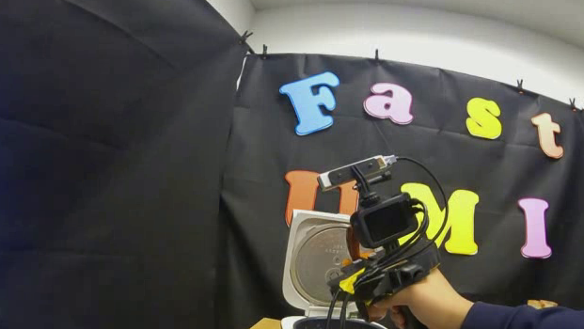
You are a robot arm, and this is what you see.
> Need depth of the spot at x=260, y=291 from the camera. Use mm. Return JSON.
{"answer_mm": 1036}
> From this vantage point, how far off is the spot at x=339, y=67 in mm? Return JSON.
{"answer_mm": 1367}
> From the viewpoint of this shot, is the spot at x=83, y=249 under 1000 mm away? Return JSON.
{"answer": true}
> What's the distance to the spot at x=186, y=75 from the camera position in mm? Return JSON.
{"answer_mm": 1002}
